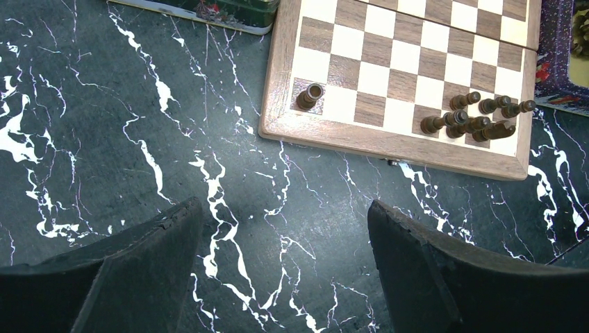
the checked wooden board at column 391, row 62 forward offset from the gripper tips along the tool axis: 7.3 inches
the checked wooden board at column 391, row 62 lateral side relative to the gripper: right
